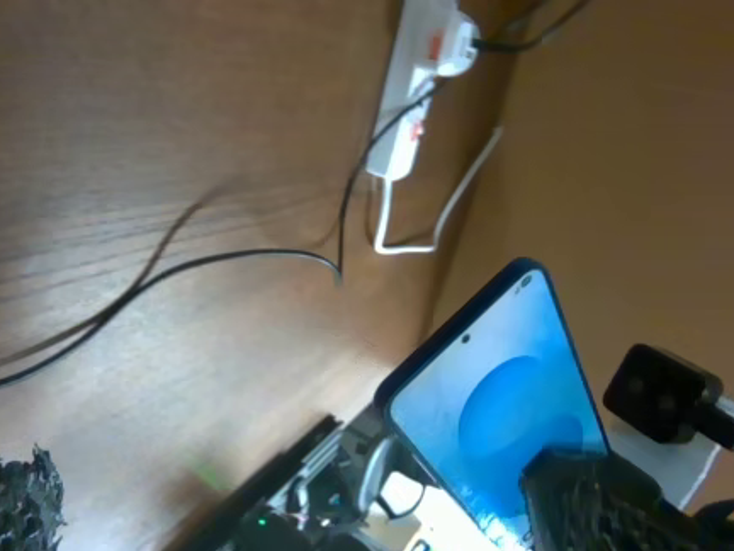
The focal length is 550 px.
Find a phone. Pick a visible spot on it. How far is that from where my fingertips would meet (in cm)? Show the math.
Where the fingertips would meet: pixel (319, 502), depth ≈ 9.5 cm
Phone: pixel (485, 400), depth ≈ 20.4 cm
Forward = object depth − fingertip depth = 20.4 − 9.5 = 10.9 cm
Right of the fingertips ≈ 6.0 cm
Down from the fingertips ≈ 0.1 cm
Distance = √(forward² + right² + down²) = √(10.9² + 6.0² + 0.1²) = 12.4 cm
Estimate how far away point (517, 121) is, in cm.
82.4
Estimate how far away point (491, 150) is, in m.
0.854
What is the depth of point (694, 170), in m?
0.707
